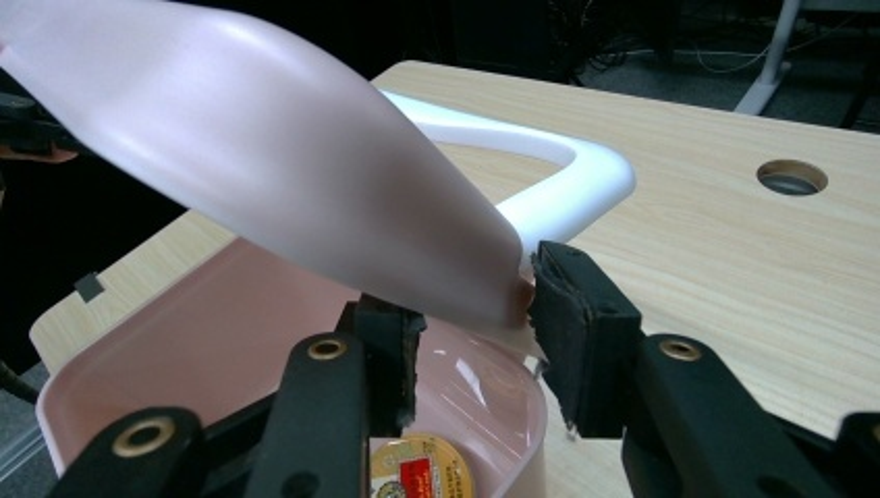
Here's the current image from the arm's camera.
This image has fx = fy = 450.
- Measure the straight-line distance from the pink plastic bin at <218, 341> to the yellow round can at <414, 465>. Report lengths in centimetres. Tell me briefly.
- Straight line: 14.8 centimetres.
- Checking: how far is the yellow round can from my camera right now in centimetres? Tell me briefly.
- 26.0 centimetres, roughly.
